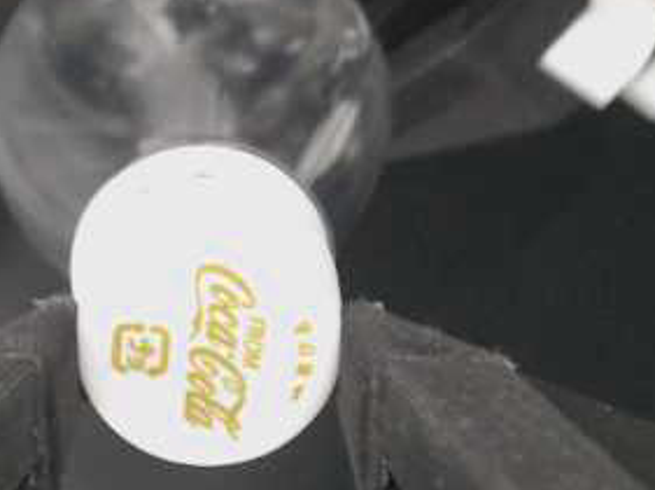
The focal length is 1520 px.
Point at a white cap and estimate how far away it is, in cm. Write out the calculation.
Pixel: (201, 262)
Endpoints: (191, 145), (223, 465)
Span in pixels = √((223 - 191)² + (465 - 145)²) = 322 px
Real span ≈ 3.6 cm
Distance from the camera = focal length × real span / span in pixels = 1520 × 3.6 / 322 = 17.0 cm
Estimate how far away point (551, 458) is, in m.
0.103
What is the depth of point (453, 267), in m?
0.380
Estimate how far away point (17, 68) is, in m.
0.234
